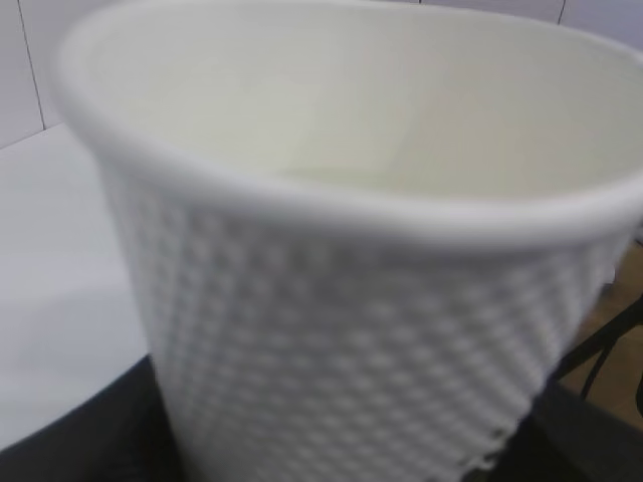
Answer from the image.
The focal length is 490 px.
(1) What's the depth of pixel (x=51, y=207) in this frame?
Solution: ~46.3 cm.
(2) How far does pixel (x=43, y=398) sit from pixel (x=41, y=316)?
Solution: ~7.4 cm.
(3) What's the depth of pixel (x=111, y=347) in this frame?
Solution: ~32.2 cm.
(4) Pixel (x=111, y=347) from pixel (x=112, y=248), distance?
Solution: ~11.9 cm.
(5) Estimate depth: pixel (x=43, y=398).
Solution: ~28.5 cm.
